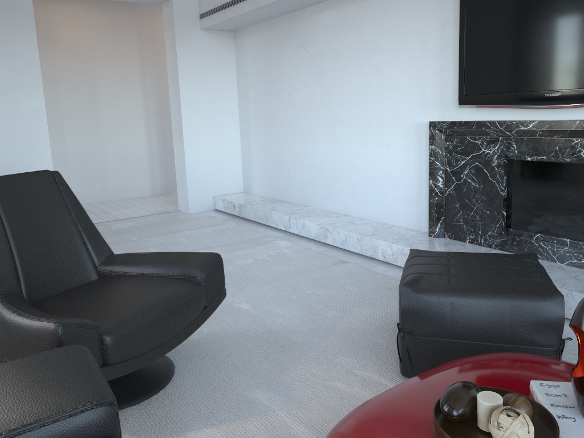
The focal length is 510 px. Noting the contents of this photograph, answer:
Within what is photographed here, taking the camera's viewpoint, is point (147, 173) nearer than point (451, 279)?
No

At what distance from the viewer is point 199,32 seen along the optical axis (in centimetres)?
519

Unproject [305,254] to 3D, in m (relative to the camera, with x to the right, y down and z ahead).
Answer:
(0.10, 0.40, 3.63)

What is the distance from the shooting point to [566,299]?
2.34 metres

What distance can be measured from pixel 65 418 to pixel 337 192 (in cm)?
335

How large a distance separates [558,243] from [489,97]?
883 mm

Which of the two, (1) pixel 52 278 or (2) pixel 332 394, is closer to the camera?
(2) pixel 332 394

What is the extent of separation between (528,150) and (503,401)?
6.71 ft

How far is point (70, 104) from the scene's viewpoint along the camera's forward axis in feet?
19.9

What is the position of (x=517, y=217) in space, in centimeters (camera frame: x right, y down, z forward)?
(131, 11, 294)

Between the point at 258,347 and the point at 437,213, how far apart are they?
166cm

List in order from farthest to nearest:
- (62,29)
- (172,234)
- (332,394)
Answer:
(62,29)
(172,234)
(332,394)

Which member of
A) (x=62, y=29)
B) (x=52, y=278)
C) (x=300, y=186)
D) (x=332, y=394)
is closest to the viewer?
(x=332, y=394)

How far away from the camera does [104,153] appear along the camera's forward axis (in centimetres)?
635

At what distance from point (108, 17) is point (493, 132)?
506cm

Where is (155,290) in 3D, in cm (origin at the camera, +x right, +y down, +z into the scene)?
(-52, 35, 193)

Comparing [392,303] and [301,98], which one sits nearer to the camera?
[392,303]

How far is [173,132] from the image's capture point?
545 cm

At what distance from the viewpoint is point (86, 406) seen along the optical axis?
3.66ft

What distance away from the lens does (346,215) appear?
4192 mm

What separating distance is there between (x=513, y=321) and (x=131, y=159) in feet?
18.6

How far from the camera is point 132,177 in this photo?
6.57 meters

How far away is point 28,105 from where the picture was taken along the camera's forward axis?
440 centimetres
